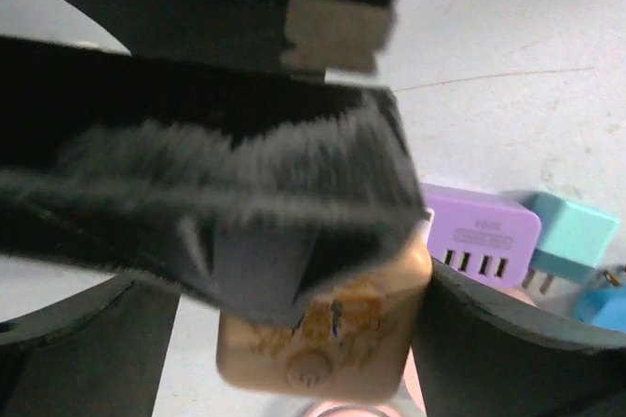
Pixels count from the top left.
Input: Want the purple power strip closer to the image centre? Push it from which side, right or left?
Output: Right.
Input: Which way should the gripper move sideways to back away from the teal plug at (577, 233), left or right, from the camera's view?
Output: Left.
